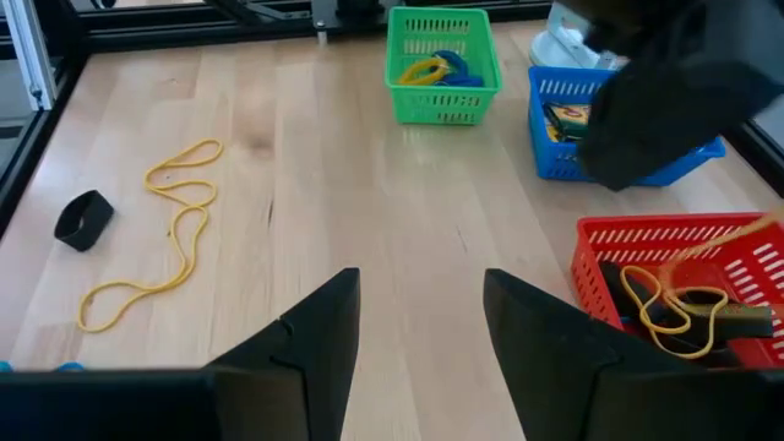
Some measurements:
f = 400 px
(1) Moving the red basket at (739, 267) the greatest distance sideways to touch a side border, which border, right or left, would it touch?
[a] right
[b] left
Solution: b
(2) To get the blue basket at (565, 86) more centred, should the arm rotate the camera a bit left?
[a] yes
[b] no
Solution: b
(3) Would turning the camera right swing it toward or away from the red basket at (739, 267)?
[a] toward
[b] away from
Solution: a
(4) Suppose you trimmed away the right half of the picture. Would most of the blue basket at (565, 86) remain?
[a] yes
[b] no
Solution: b
